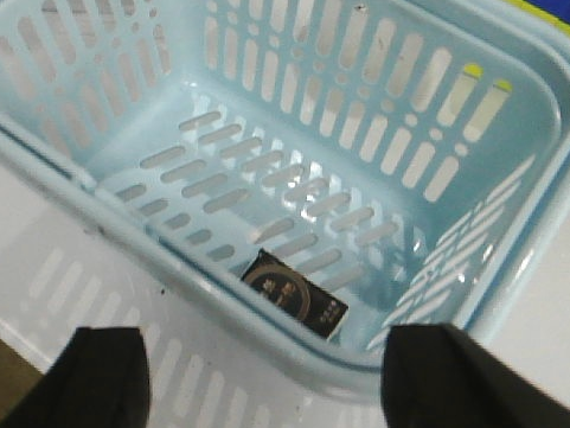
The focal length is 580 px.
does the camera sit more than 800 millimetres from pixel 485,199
no
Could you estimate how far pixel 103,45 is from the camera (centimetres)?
39.7 centimetres
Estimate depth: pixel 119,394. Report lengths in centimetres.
8.9 centimetres
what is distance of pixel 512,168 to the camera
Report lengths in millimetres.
341 millimetres
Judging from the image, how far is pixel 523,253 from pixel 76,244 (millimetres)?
315 millimetres
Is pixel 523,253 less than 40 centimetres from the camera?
yes
